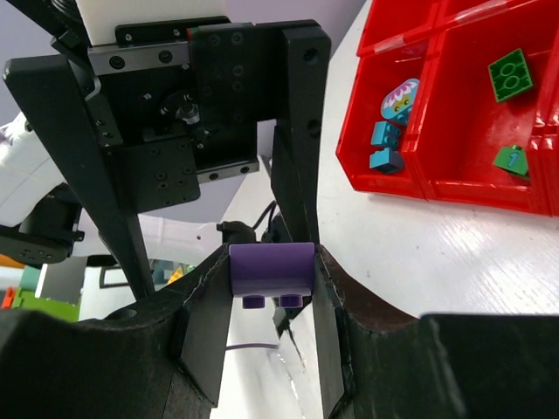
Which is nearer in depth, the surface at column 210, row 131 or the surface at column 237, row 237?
surface at column 210, row 131

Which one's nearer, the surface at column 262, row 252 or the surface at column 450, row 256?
surface at column 262, row 252

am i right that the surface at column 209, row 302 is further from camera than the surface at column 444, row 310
No

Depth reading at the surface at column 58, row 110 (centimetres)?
12.7

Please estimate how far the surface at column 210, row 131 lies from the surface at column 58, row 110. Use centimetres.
7.2

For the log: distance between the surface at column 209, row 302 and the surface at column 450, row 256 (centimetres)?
34.5

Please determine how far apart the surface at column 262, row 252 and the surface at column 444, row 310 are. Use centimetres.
31.0

